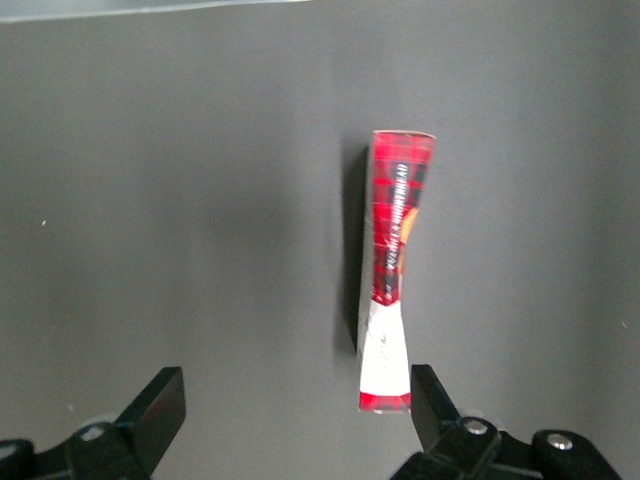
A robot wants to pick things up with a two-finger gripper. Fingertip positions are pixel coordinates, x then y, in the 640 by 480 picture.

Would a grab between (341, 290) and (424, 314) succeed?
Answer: Yes

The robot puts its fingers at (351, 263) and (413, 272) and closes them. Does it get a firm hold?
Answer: Yes

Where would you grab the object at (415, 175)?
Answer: [[354, 270], [411, 274]]

